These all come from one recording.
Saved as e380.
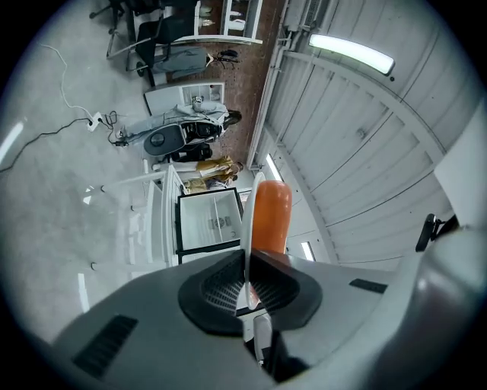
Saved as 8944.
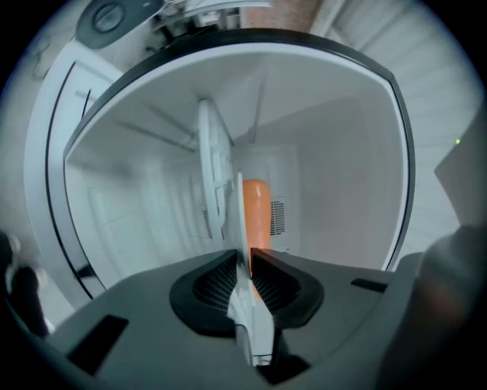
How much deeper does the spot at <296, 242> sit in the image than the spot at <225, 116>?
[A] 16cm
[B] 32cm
[A] 16cm
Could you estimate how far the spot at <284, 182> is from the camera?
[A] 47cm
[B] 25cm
[B] 25cm
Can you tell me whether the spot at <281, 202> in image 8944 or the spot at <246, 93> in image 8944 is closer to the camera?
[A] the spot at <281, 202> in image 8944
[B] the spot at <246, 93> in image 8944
[B] the spot at <246, 93> in image 8944
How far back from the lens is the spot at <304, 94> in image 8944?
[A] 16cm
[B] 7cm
[B] 7cm
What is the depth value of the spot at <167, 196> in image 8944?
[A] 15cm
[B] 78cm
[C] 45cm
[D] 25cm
[D] 25cm
